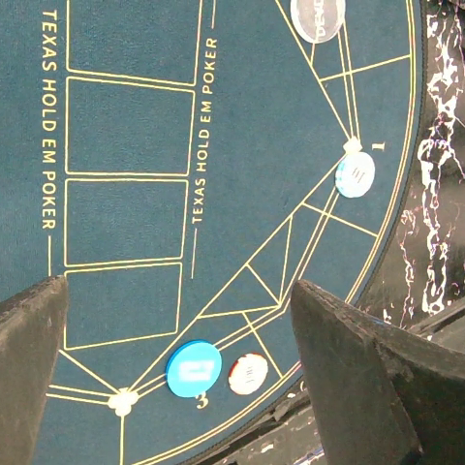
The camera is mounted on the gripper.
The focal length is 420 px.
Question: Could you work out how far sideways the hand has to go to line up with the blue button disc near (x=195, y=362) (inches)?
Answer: right 0.5 inches

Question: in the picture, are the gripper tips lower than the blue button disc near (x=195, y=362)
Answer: no

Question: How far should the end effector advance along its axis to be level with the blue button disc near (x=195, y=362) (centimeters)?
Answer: 6.0 centimeters

